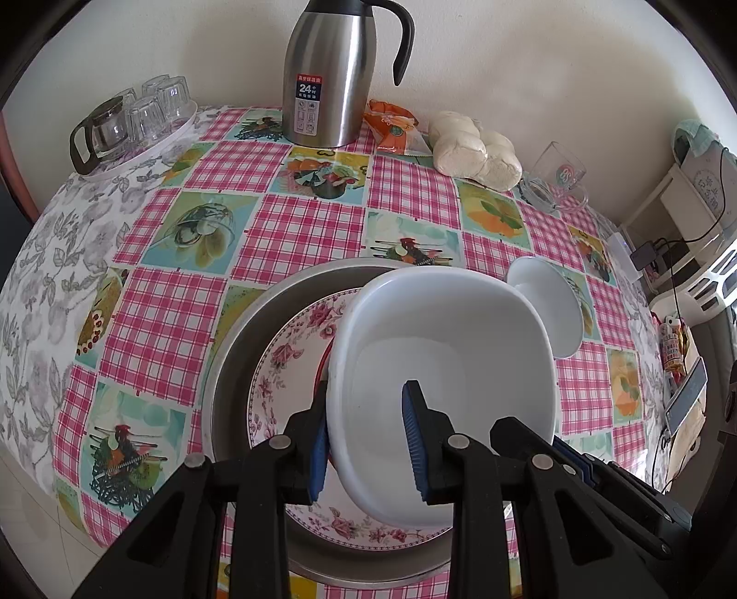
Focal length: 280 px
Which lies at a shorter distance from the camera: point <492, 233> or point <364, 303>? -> point <364, 303>
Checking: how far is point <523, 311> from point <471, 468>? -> 9.3 centimeters
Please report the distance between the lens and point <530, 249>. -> 34.9 centimeters
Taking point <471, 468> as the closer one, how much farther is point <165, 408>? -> 12.1 centimeters
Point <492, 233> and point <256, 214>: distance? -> 29.9 centimeters
